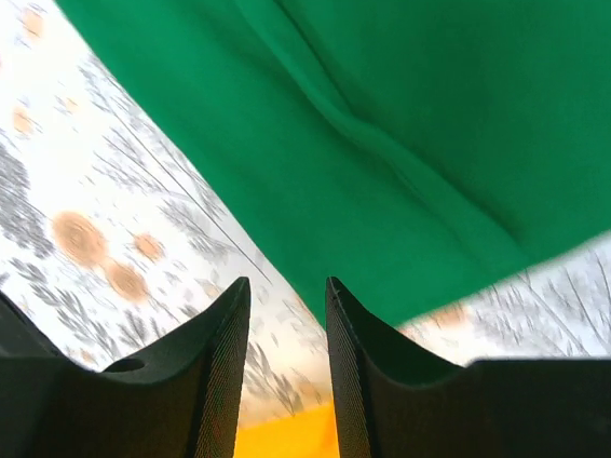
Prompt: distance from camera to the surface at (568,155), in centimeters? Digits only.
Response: 17.1

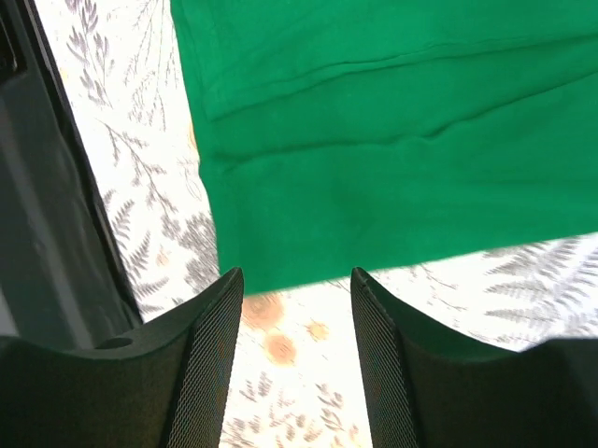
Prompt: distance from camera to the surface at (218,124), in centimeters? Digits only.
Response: 28.6

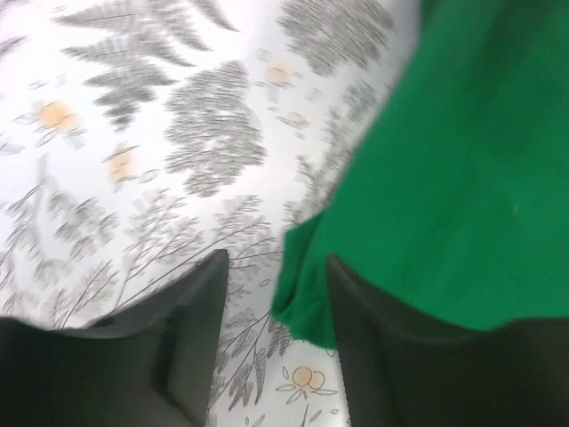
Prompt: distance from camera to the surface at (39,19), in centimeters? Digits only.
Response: 18.5

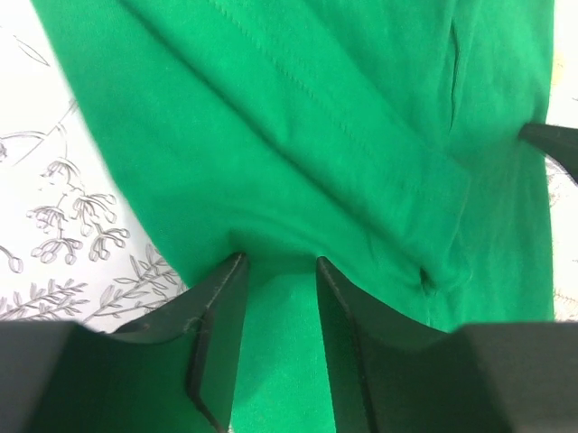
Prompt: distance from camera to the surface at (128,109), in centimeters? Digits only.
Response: 11.9

